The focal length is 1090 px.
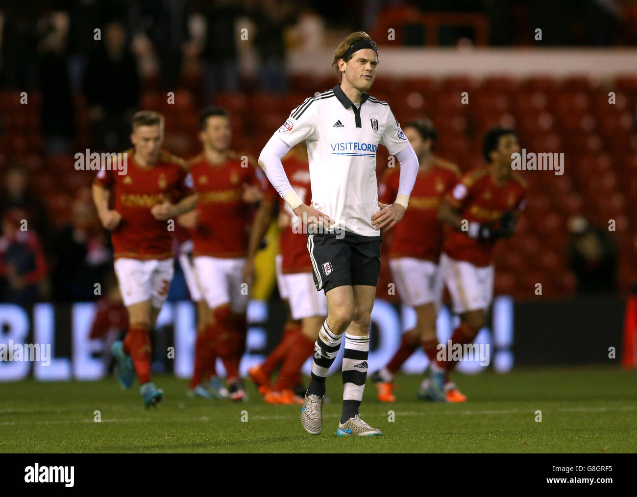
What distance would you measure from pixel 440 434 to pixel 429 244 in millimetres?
3442

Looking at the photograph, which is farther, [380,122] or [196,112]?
[196,112]

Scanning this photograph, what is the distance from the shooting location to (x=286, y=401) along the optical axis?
29.8 ft

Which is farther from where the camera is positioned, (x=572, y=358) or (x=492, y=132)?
(x=572, y=358)

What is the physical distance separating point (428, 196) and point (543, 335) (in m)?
4.78

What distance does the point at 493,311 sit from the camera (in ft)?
44.9

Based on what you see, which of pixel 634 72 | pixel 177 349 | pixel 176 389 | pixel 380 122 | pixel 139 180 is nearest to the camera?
pixel 380 122

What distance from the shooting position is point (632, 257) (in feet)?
58.4

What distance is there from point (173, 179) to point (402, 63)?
38.3 feet

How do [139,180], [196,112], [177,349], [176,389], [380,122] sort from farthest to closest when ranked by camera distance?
[196,112], [177,349], [176,389], [139,180], [380,122]

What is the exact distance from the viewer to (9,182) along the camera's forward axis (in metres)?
13.1

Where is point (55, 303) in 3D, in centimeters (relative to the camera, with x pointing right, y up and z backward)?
(-312, -65, -1295)

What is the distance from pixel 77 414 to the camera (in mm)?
8312

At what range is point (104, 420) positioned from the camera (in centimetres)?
771

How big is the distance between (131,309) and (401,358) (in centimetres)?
263

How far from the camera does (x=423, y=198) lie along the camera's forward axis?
32.4 feet

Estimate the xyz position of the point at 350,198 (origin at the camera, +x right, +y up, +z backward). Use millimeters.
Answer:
(188, 295, -6395)

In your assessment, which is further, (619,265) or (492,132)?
(619,265)

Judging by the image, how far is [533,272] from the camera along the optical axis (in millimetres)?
16875

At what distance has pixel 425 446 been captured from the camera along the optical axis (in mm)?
5926

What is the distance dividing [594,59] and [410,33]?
362 centimetres

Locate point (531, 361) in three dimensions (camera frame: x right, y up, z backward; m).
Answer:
(2.72, -1.44, -13.95)
